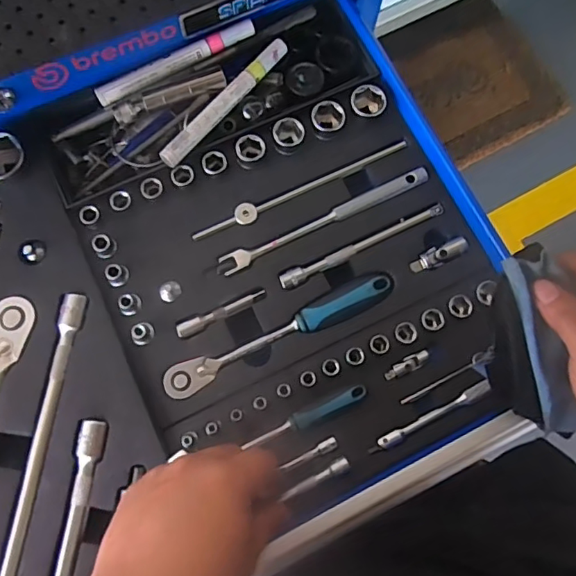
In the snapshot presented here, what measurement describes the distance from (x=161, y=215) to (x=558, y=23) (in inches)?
72.56

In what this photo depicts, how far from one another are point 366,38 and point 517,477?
0.388 metres

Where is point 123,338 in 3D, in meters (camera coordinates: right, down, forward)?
(-0.124, 0.038, 0.392)

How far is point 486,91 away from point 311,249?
121.0 cm

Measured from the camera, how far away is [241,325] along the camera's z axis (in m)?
0.402

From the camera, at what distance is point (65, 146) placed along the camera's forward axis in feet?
1.412

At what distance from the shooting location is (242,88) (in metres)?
0.425

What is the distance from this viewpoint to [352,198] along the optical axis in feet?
1.399

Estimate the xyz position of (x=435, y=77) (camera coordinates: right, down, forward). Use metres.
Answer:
(0.388, -0.554, 1.370)

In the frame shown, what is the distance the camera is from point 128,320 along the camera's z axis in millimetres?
397

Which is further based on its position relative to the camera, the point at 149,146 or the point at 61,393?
the point at 149,146

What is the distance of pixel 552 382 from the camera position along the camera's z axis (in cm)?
32.4

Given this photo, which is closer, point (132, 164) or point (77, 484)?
point (77, 484)

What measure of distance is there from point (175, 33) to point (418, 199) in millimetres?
230

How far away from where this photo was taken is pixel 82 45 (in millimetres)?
365

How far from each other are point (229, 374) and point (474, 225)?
0.225 meters

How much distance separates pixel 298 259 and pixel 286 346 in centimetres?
6.9

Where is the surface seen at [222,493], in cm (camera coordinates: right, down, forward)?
(-3.7, 11.7, 29.7)

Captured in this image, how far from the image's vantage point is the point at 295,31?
17.62 inches

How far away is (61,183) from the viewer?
16.42 inches
